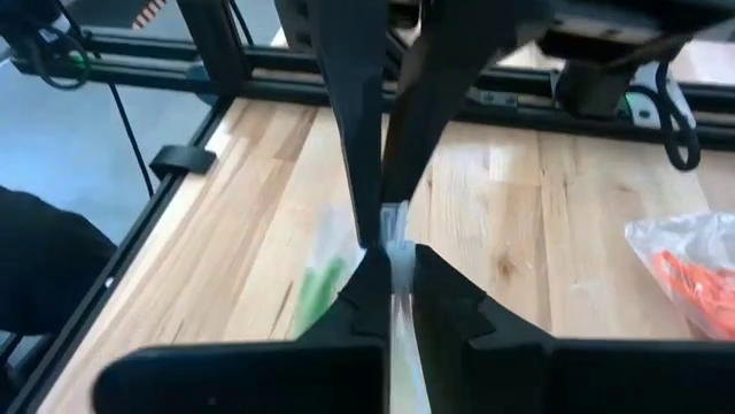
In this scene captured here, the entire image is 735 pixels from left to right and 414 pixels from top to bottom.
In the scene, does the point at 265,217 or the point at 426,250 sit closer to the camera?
the point at 426,250

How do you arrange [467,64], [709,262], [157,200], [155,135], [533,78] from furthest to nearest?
[155,135]
[533,78]
[157,200]
[709,262]
[467,64]

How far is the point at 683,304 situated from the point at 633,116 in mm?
178

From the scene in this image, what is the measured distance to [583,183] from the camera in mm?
324

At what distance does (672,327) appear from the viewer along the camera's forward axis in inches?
9.78

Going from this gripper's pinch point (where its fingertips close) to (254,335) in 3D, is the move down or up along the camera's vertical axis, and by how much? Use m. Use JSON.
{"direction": "down", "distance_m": 0.071}

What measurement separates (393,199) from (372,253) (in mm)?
19

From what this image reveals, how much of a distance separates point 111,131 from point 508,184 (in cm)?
171.6

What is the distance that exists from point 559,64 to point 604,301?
265 mm

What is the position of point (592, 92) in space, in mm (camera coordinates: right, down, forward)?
(201, -100, 328)

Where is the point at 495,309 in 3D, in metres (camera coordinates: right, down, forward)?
(0.025, 0.020, 0.071)

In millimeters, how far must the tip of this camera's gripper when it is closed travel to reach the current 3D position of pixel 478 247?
198

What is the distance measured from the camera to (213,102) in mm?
409

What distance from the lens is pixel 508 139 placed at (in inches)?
14.18

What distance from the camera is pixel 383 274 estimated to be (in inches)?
3.44

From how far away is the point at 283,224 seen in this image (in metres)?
0.310

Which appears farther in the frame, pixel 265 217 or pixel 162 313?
pixel 265 217

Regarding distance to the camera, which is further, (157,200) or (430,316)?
(157,200)

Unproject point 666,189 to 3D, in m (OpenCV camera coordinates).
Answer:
(0.258, -0.014, 0.317)

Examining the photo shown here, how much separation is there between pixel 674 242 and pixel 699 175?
110mm

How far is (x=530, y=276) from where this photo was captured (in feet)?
0.901

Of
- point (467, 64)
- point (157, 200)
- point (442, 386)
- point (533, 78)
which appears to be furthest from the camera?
point (533, 78)

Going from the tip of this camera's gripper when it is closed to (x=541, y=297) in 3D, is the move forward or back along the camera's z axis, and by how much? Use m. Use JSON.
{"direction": "forward", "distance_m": 0.155}

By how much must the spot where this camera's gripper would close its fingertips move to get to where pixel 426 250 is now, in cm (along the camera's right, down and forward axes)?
(0.7, -0.6, -0.3)

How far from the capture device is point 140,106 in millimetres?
1574

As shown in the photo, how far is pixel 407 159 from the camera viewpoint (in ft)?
0.361

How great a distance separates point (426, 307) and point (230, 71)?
379 millimetres
